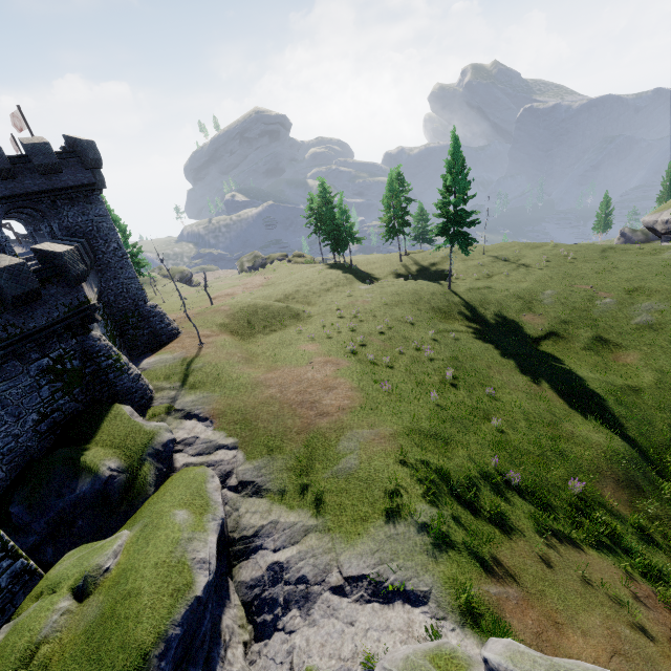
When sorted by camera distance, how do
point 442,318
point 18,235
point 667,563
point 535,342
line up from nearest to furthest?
point 667,563, point 535,342, point 442,318, point 18,235

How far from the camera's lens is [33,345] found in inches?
652

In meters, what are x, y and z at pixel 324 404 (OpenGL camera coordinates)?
(-0.61, -3.79, -18.50)

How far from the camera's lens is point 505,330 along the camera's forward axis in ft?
98.5

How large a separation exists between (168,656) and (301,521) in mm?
5807

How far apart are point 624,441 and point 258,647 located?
20.8 metres

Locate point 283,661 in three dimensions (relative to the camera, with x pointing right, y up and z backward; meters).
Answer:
(-1.53, -9.58, -9.88)

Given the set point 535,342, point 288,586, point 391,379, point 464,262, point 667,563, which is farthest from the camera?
point 464,262

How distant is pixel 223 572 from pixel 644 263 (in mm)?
46808

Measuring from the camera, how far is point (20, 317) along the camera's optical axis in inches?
618

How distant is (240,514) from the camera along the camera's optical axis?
14711mm

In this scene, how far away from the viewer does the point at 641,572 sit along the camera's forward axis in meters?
12.5

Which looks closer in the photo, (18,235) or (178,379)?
(178,379)

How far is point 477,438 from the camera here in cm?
1761

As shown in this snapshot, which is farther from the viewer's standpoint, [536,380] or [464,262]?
[464,262]

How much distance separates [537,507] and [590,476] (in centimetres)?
493

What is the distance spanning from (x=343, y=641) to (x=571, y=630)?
657cm

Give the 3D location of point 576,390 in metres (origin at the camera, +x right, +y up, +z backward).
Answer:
(16.27, -3.72, -22.69)

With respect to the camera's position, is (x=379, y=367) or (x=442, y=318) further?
(x=442, y=318)

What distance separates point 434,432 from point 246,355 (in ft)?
50.5

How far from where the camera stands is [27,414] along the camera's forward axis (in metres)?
16.2

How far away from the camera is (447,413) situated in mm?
19016

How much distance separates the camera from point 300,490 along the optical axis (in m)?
14.7
